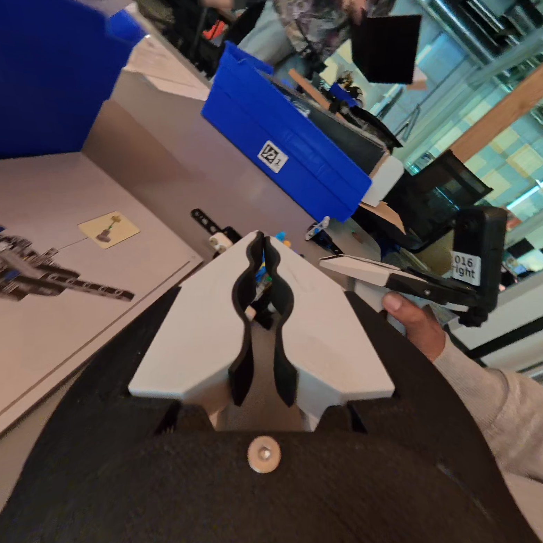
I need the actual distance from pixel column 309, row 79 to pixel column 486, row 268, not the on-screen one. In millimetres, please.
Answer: That's roughly 1826 millimetres.
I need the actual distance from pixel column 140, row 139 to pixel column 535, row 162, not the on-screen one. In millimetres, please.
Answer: That's roughly 6556 millimetres.
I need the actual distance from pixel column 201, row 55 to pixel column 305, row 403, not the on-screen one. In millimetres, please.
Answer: That's roughly 2770 millimetres.
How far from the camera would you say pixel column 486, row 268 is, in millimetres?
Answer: The depth is 281 millimetres.
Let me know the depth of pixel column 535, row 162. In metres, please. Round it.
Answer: Maybe 4.69 metres.
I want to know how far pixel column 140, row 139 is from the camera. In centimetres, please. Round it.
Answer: The camera is 28 centimetres from pixel column 140, row 139.
